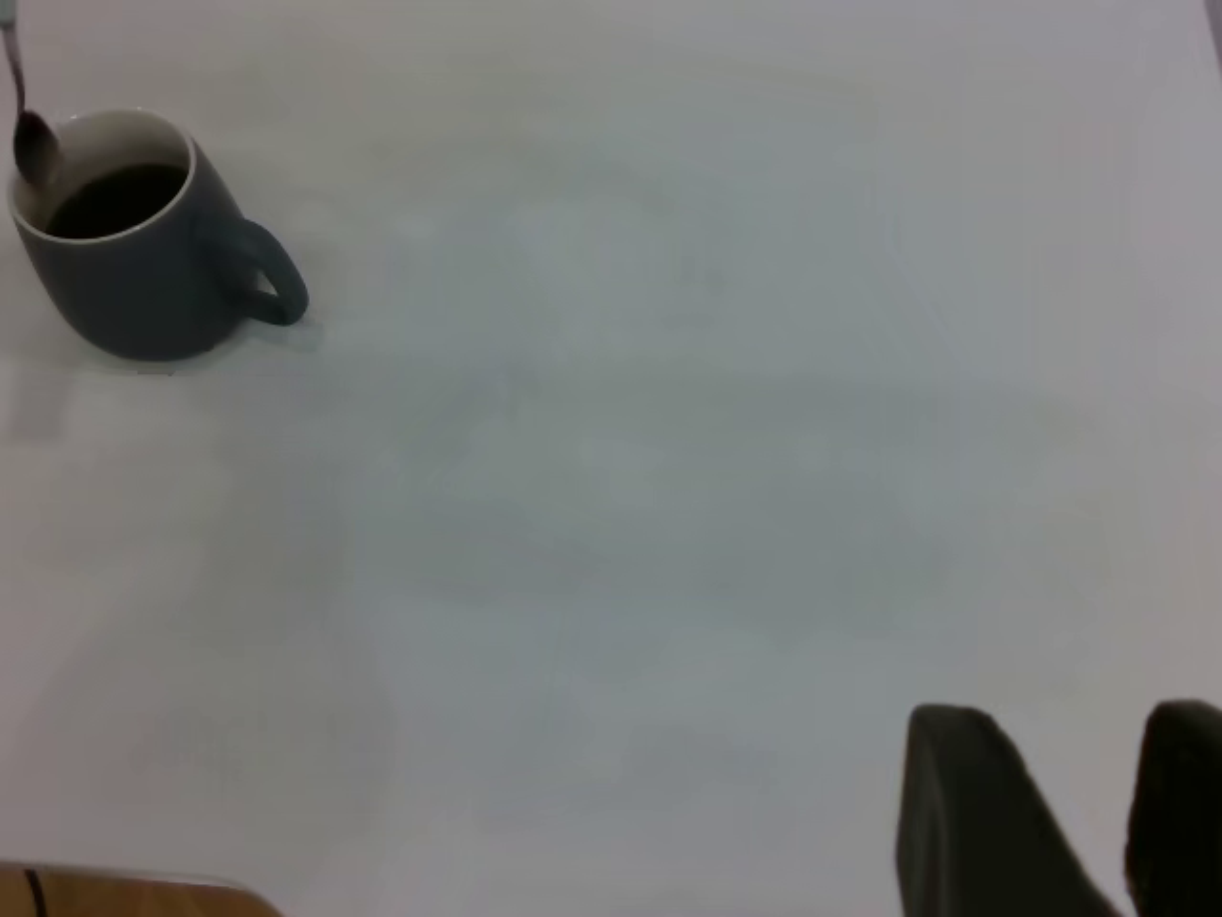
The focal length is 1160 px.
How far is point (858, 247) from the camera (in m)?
0.612
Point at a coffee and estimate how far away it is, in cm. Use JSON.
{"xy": [117, 201], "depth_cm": 55.7}
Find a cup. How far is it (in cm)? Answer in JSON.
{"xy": [163, 287], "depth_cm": 53.1}
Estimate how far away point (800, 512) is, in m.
0.534
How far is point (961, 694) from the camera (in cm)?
49.1
